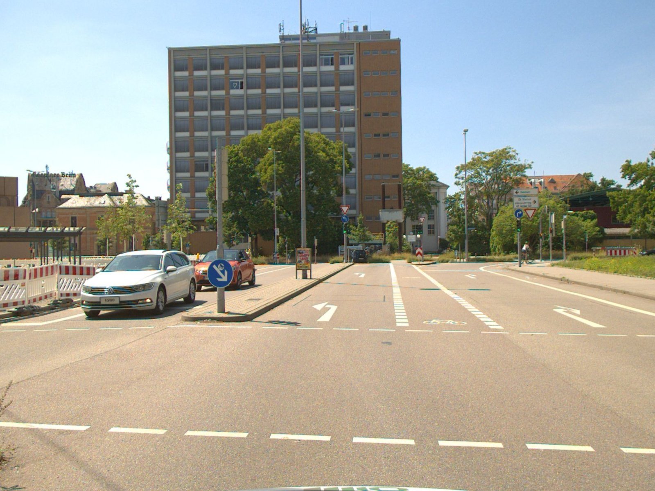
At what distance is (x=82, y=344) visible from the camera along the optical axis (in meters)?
10.8

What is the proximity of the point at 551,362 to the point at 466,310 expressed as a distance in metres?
7.10

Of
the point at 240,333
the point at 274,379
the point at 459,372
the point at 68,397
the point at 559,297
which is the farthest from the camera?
the point at 559,297

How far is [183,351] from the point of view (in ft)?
32.4

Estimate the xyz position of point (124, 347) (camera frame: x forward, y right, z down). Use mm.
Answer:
(10201, -3144, 1511)

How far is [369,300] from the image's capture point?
19071 millimetres

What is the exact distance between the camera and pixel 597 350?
1013 cm

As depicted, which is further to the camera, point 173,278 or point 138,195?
point 138,195

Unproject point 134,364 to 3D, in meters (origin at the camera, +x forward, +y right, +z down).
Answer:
(8.65, -2.53, 1.49)

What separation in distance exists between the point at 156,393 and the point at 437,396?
2.96m

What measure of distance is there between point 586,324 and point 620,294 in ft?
30.4

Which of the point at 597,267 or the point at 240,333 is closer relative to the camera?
the point at 240,333

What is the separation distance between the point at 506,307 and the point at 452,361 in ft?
28.6

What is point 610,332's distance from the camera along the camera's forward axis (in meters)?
12.3

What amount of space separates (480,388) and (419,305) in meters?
10.3

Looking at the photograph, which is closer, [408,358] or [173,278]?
[408,358]

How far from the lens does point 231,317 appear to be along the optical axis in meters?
13.6

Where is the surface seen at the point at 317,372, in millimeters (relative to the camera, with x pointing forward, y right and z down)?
(8234, -118, 1513)

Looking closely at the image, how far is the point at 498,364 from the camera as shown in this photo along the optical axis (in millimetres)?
8893

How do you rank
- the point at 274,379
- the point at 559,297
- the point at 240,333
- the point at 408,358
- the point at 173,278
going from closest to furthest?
the point at 274,379
the point at 408,358
the point at 240,333
the point at 173,278
the point at 559,297

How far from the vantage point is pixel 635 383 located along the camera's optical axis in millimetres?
7650

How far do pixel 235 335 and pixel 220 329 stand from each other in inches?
35.3

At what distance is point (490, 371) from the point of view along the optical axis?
8288 mm
